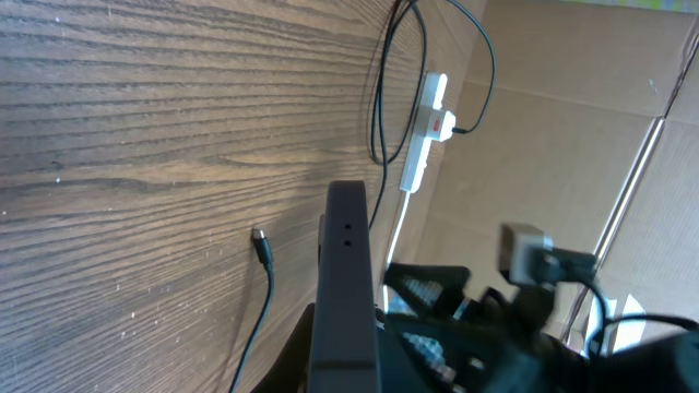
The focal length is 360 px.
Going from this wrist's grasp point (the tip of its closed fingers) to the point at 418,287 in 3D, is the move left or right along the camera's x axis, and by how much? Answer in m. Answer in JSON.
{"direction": "right", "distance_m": 0.064}

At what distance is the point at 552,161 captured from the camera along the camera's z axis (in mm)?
871

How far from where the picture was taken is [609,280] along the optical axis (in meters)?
0.860

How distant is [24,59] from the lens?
0.387ft

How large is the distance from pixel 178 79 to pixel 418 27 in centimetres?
38.9

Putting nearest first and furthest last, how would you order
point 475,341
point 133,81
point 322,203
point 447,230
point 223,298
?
point 133,81, point 475,341, point 223,298, point 322,203, point 447,230

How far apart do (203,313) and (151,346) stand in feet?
0.130

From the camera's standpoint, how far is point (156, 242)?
19.0 cm

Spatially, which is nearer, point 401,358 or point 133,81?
point 401,358

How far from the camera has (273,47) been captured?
0.227 meters

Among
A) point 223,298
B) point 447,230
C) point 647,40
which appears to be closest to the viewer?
point 223,298

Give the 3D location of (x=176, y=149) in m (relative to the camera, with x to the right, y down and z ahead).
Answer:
(-0.090, -0.025, 0.183)

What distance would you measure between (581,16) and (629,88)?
196 millimetres

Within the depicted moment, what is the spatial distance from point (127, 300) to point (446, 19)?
1.955ft

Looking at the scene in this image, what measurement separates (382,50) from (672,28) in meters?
0.758

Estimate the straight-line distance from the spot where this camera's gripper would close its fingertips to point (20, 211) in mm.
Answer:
129

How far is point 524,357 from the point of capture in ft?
0.697

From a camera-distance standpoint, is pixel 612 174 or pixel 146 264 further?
pixel 612 174

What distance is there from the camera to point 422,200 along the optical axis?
88.7 centimetres

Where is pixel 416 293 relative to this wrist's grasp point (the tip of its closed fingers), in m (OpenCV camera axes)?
(0.062, 0.055, 0.233)

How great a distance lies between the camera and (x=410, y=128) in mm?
577

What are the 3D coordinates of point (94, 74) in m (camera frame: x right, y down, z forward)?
(-0.100, -0.048, 0.138)

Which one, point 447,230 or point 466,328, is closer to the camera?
point 466,328

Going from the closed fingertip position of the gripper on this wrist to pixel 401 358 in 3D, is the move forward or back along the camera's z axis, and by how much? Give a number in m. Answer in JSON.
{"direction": "back", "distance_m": 0.029}

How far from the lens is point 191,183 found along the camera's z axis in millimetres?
200

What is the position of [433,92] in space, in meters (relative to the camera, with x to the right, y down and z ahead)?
(0.133, -0.170, 0.573)

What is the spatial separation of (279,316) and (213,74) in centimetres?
24.6
